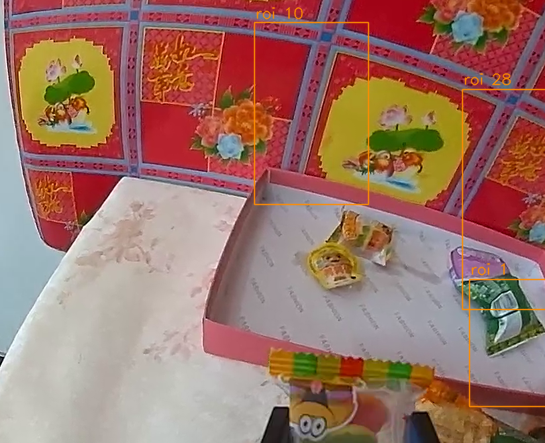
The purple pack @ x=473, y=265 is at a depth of 0.309 m.
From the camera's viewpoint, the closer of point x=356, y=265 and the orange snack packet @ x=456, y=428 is the orange snack packet @ x=456, y=428.
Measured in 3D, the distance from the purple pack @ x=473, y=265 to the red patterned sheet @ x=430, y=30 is 0.195 m.
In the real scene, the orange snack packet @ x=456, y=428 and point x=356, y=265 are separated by 0.140 m, point to point.
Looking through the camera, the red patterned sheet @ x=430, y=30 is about 0.252 m away.
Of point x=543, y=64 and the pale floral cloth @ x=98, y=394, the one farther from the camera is point x=543, y=64.
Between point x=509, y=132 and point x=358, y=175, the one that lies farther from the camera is point x=358, y=175.
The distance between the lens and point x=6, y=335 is 0.614 m.
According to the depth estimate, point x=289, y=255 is 0.308 m from the camera.
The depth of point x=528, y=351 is 0.264 m.
